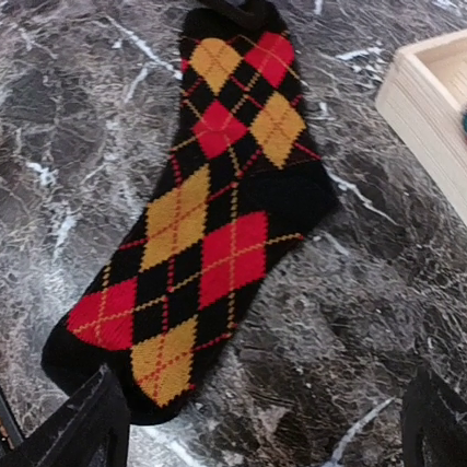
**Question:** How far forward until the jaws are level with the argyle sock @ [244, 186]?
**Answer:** 13.5 centimeters.

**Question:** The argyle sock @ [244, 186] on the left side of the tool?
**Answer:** Yep.

